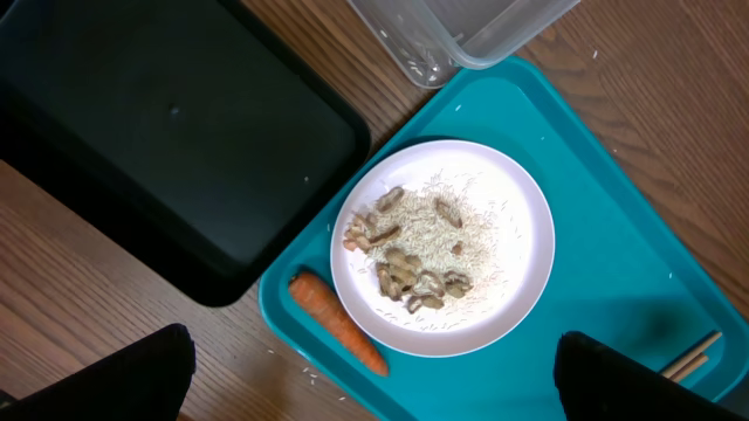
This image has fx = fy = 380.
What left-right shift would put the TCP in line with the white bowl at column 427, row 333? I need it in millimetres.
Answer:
About 47 millimetres to the right.
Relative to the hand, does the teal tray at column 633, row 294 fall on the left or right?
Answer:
For the teal tray at column 633, row 294, it's right.
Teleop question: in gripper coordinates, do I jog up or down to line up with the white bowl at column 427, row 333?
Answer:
Move down.
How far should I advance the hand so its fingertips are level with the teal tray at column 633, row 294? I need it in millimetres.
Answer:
215 millimetres ahead.
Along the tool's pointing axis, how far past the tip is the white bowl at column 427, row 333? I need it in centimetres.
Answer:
18.6 centimetres or so.
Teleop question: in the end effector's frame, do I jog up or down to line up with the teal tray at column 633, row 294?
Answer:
Move down.
